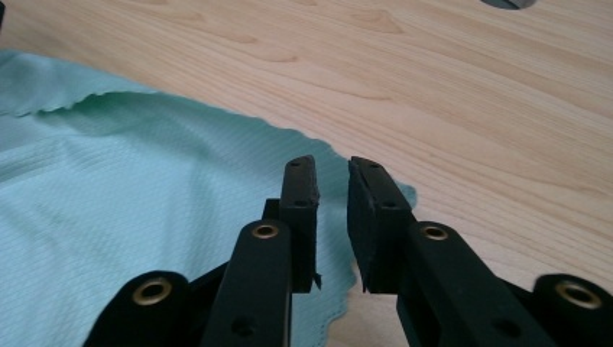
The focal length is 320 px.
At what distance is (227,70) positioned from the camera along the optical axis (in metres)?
0.20

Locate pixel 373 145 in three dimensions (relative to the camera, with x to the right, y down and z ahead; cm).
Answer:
(3.6, -1.5, 16.7)

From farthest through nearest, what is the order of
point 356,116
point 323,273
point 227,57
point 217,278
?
point 227,57
point 356,116
point 323,273
point 217,278

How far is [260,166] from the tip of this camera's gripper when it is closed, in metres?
0.06

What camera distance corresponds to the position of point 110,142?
16.9 centimetres

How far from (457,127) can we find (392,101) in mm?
38

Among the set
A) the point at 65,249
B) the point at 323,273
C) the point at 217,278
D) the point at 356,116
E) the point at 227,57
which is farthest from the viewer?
the point at 227,57

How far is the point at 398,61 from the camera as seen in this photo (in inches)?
7.87

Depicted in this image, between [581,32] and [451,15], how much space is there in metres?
0.09

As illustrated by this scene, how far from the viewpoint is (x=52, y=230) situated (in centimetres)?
14.4

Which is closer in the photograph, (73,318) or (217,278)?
(217,278)

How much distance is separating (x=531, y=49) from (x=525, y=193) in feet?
0.37

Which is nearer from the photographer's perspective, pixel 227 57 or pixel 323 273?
pixel 323 273

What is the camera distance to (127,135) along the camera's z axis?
17.1cm

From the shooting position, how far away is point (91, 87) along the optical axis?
0.18 meters

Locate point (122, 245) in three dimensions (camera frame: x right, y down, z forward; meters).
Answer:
(-0.082, 0.032, 0.140)

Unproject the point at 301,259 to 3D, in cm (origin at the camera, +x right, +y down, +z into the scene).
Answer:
(-0.1, 2.1, 7.7)

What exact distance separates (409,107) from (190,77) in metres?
0.13

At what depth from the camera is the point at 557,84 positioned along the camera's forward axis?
7.48 inches

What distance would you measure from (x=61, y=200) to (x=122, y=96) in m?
0.06

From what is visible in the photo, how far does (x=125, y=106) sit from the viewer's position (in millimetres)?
177

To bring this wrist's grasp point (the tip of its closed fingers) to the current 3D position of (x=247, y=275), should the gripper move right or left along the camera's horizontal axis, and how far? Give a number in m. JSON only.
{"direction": "left", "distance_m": 0.020}

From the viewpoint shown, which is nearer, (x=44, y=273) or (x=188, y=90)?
(x=44, y=273)

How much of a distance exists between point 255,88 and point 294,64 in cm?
3.2

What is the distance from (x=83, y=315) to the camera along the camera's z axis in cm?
12.5

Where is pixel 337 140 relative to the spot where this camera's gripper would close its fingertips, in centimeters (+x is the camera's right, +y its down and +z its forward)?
(0.8, -2.4, 5.6)

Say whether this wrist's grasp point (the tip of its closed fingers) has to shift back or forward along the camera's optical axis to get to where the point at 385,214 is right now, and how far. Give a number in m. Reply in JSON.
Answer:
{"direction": "back", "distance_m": 0.037}
